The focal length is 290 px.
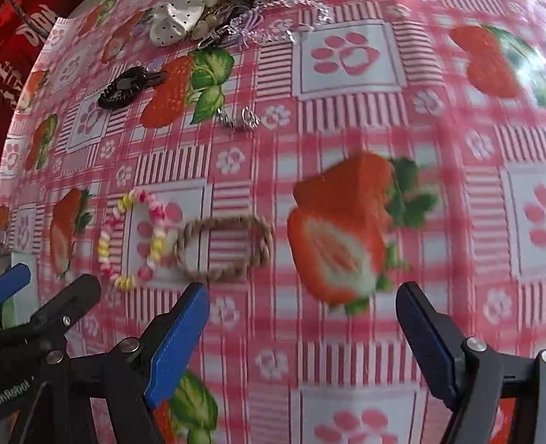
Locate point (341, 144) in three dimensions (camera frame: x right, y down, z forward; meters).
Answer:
(0.040, -0.045, 0.160)

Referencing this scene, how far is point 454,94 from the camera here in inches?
5.66

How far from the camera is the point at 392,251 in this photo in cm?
14.1

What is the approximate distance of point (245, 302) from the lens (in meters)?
0.16

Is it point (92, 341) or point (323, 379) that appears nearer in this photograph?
point (323, 379)

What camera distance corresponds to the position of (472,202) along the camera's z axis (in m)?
0.13

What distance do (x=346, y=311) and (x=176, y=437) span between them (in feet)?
0.52

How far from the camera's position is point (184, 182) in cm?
18.8

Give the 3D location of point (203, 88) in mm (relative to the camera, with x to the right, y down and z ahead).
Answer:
(-56, -102, 202)

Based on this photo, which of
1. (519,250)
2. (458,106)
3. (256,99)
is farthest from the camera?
(256,99)

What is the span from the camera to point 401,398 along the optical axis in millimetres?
124

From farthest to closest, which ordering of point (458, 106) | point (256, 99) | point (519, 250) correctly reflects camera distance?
point (256, 99), point (458, 106), point (519, 250)

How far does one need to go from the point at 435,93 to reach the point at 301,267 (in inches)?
5.39

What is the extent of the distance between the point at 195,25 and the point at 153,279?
0.722ft

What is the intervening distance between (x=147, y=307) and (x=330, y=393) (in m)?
0.13

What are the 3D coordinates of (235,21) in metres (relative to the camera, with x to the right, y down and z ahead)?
(-0.036, -0.169, 0.200)

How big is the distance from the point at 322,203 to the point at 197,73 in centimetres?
15.3

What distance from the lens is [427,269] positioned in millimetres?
133

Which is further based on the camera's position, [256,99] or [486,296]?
[256,99]

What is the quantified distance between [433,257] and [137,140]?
9.03 inches

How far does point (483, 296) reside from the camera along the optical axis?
0.12 meters

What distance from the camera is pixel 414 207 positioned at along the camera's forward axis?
141 millimetres

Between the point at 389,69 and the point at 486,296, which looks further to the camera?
the point at 389,69
